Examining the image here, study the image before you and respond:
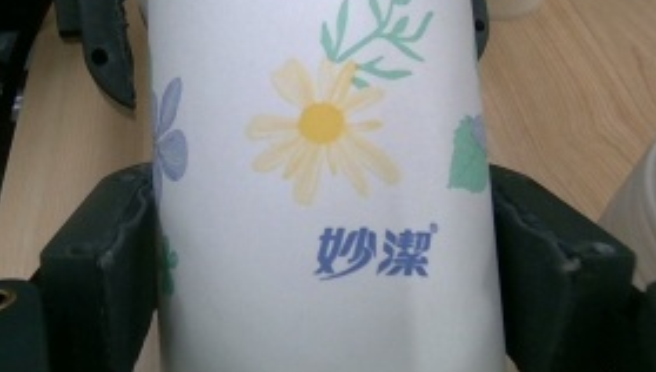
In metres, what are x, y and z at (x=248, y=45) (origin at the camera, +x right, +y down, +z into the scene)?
(-0.012, -0.021, 0.075)

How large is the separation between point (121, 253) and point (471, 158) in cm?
5.4

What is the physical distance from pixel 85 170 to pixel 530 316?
0.24m

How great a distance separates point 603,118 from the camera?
264mm

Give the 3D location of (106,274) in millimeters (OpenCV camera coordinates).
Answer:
(-29, 11, 64)

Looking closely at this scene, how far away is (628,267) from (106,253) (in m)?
0.07

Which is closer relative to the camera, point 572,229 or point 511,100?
point 572,229

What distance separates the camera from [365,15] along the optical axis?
0.07 m

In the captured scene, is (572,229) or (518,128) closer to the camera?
(572,229)

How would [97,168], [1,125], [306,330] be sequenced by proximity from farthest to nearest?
1. [1,125]
2. [97,168]
3. [306,330]

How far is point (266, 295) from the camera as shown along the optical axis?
70 millimetres

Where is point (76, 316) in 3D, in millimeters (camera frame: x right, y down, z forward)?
(-33, 17, 64)

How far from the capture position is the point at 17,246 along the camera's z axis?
237mm

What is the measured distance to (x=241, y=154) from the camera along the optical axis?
0.07 metres

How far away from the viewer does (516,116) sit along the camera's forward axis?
0.878 feet

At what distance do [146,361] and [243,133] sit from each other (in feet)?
0.54

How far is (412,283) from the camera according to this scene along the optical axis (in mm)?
72

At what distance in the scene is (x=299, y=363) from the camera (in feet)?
0.23

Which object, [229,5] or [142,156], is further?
[142,156]

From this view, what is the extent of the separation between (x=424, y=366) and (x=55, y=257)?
0.167 ft

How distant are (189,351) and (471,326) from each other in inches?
1.62

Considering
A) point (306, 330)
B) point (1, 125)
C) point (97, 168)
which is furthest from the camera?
point (1, 125)

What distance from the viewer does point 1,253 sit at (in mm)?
235
